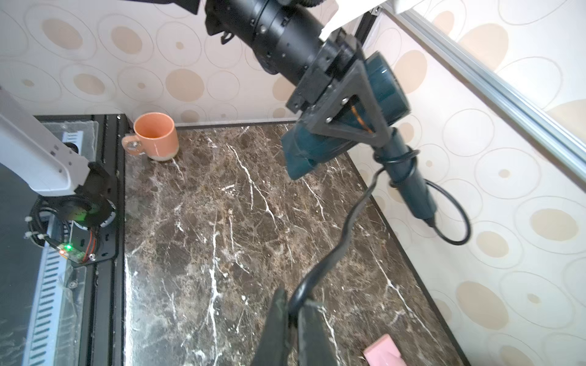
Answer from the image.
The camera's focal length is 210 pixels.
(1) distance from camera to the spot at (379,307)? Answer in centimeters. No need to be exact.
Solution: 54 cm
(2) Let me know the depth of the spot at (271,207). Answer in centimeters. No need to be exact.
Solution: 60 cm
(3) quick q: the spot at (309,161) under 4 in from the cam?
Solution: nope
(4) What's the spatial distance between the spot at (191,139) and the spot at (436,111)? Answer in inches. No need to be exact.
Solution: 28 in
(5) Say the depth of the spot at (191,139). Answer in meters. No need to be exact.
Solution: 0.64 m
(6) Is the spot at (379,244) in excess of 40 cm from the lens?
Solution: yep
